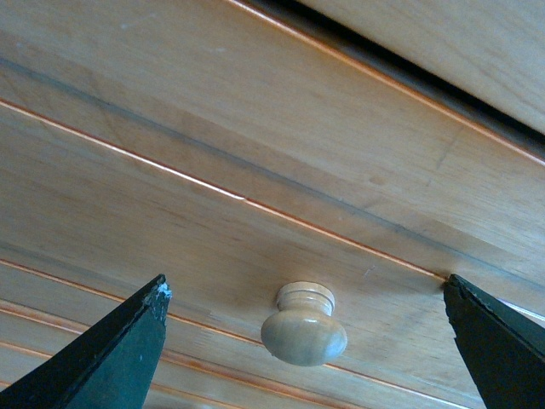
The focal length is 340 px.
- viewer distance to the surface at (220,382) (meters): 0.175
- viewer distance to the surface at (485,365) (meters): 0.083
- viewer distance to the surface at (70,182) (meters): 0.090
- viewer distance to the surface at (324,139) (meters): 0.074
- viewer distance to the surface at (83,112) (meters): 0.075
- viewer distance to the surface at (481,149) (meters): 0.071
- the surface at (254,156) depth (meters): 0.079
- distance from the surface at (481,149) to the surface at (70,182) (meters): 0.100
